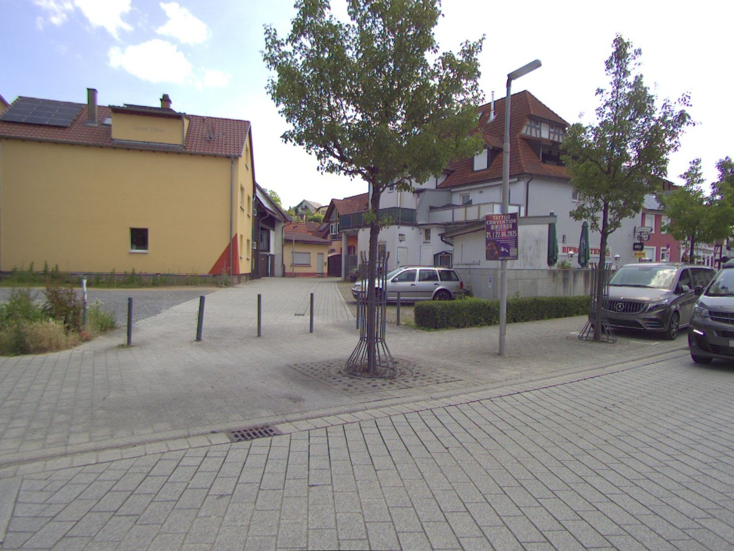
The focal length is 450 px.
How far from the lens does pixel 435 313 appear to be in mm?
11920

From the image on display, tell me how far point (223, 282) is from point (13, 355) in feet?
51.0

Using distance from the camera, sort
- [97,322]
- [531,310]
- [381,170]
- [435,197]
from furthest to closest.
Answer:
[435,197]
[531,310]
[97,322]
[381,170]

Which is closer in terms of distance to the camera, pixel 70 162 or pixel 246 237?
pixel 70 162

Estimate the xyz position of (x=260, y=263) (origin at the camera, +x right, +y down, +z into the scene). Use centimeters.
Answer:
(-940, -99, 3921)

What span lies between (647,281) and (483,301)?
5471 mm

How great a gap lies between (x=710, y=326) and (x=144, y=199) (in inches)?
907

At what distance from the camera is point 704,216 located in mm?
15615

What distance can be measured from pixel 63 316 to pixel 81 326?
0.58 m

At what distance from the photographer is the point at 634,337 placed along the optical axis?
11473 millimetres

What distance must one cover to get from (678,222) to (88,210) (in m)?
25.0

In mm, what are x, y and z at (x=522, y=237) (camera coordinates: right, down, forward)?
(5455, -1295, 16227)

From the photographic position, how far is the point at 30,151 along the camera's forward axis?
2096cm

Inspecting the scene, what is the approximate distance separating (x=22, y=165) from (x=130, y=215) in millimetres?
5164

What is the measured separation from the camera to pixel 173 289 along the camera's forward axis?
18861 mm

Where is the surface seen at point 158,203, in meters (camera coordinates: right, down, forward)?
(-10.82, -3.56, 22.84)

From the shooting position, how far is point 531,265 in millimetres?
16598

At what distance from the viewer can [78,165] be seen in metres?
21.6

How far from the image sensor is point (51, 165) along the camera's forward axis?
69.6ft

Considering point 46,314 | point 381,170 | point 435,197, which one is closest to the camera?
point 381,170

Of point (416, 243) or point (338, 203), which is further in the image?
point (338, 203)

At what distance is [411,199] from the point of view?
33.9 meters

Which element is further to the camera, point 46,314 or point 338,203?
point 338,203
